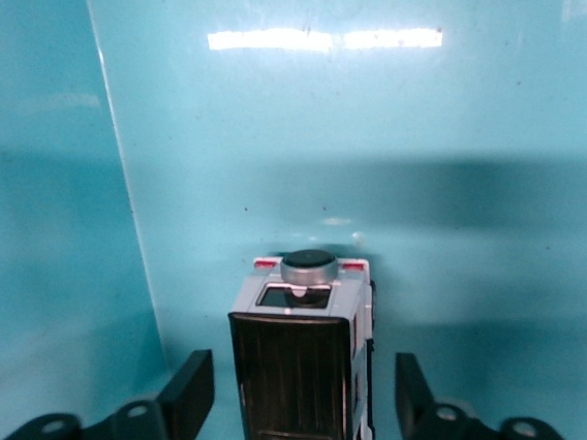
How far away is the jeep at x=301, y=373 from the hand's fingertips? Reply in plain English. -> Distance from the claw tips to the jeep at x=301, y=373 is estimated at 2.6 centimeters.
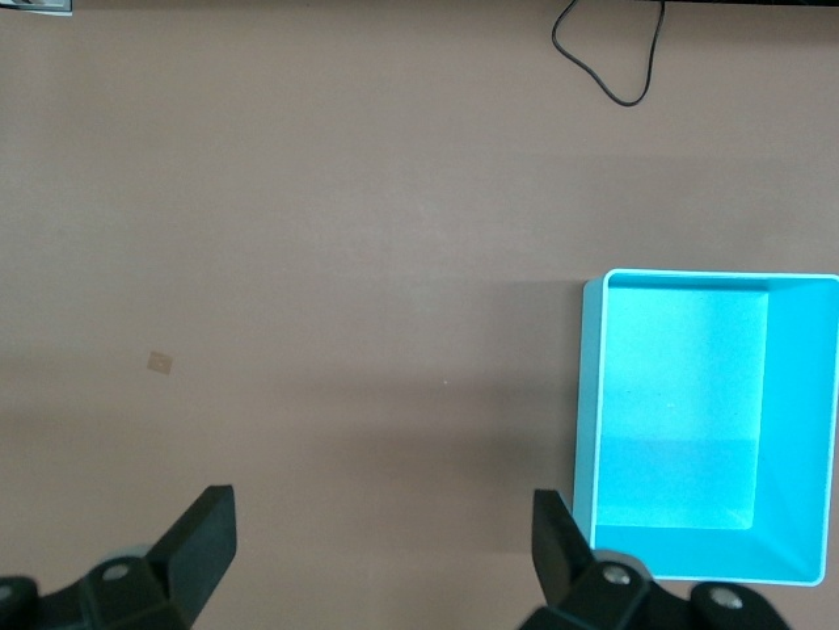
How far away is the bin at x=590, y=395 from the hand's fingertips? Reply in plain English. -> Distance from the claw tips to the bin at x=590, y=395 is estimated at 44.1 centimeters.
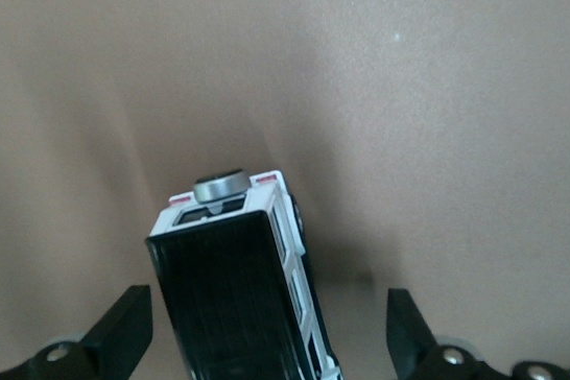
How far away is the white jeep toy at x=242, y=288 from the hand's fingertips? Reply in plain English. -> Distance from the claw tips to the white jeep toy at x=242, y=288 is estimated at 4.1 centimeters.
